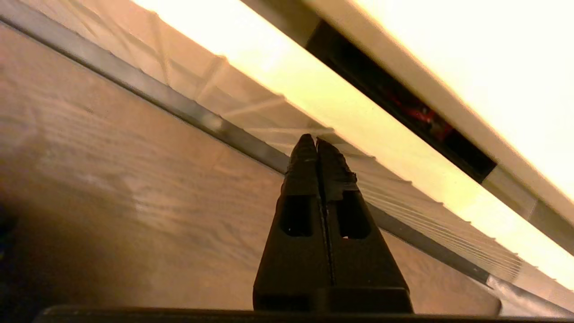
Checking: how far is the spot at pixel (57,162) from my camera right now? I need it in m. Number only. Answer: 0.430
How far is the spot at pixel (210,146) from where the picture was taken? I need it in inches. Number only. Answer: 19.8
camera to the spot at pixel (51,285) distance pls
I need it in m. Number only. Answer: 0.435
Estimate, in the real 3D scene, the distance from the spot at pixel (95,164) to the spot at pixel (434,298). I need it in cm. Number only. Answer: 78.8
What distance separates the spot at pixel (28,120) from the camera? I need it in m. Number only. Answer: 0.417
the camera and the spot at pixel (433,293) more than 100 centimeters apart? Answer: nope
